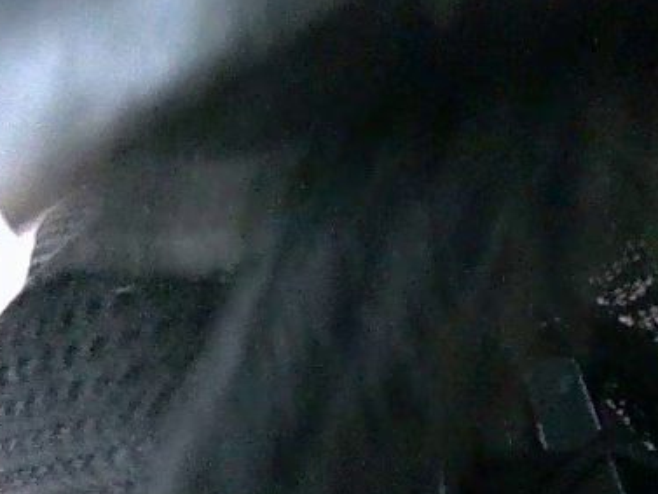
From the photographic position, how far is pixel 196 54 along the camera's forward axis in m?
0.077

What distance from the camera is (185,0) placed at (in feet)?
0.262

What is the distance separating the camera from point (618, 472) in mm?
50

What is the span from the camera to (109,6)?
0.274 feet

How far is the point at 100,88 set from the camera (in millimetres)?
84

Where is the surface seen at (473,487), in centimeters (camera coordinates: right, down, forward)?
(1.2, 2.0, 5.5)

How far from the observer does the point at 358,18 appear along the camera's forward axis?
0.070 m

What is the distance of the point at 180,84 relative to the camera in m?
0.079

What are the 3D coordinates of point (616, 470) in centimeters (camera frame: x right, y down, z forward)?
(2.2, 1.7, 5.0)

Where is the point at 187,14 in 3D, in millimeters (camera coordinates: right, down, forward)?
(-16, -26, 79)

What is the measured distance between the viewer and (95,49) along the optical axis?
0.272 feet

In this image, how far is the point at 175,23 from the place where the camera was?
7.9 cm
